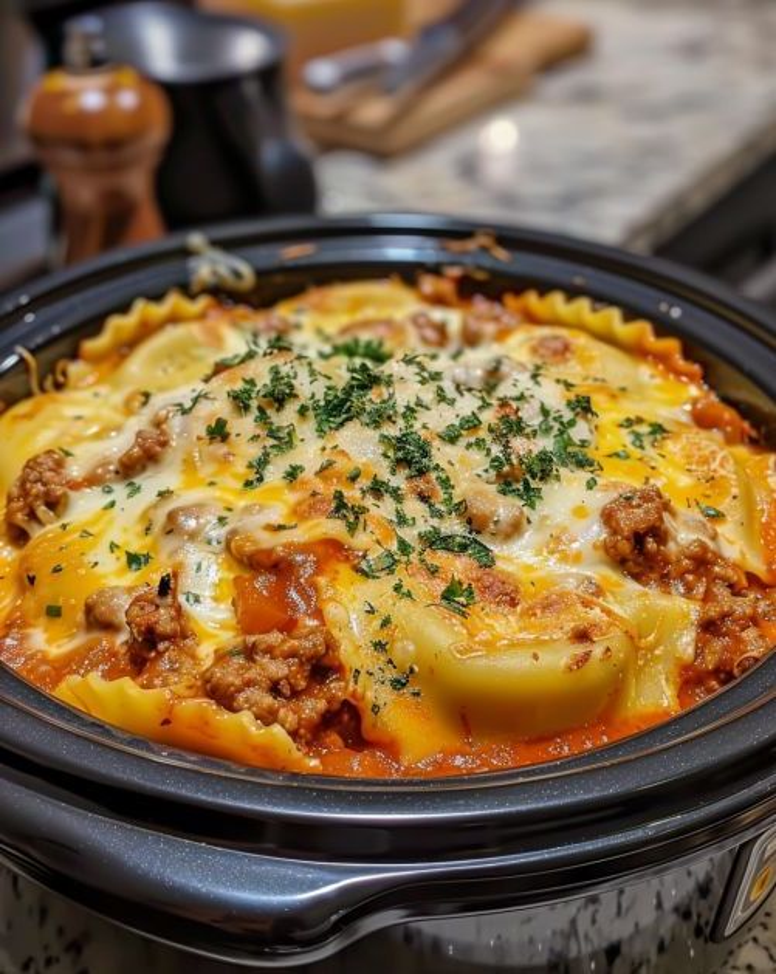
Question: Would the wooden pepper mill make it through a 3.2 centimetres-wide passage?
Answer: no

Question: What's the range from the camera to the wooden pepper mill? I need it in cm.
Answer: 94.8 centimetres

